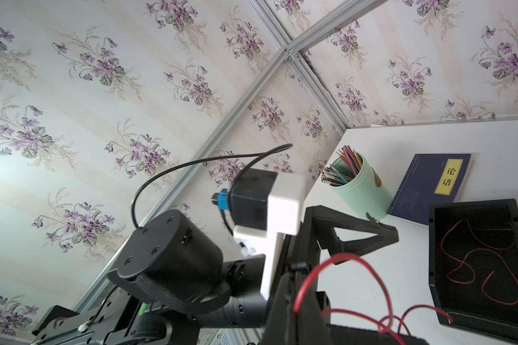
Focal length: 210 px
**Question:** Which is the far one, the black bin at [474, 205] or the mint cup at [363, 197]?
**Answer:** The mint cup is further away.

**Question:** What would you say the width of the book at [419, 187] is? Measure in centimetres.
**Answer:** roughly 12 cm

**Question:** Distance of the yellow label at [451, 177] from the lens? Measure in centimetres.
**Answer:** Roughly 48 cm from the viewpoint.

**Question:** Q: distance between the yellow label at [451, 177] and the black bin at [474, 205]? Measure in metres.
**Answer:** Somewhere around 0.14 m.

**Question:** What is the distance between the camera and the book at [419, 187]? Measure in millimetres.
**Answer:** 522 mm from the camera.

